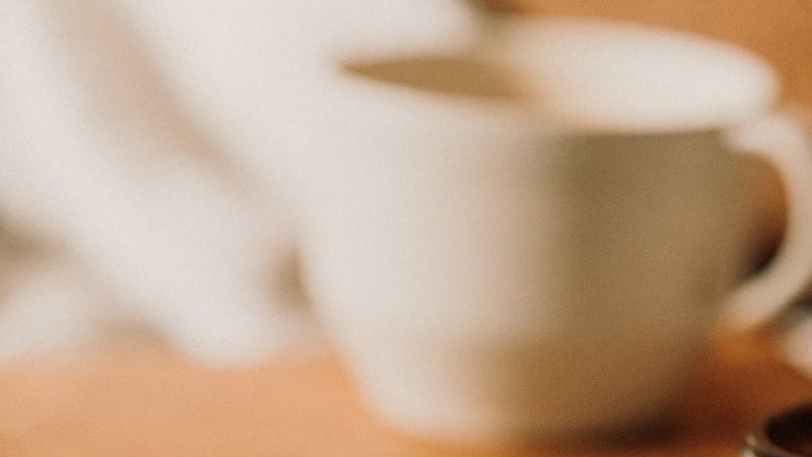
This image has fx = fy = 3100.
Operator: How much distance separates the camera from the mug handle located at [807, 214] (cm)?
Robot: 74.5 cm
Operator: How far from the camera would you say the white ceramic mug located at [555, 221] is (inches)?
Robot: 26.6 in
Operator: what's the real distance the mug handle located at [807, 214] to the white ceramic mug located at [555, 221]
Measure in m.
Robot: 0.089 m
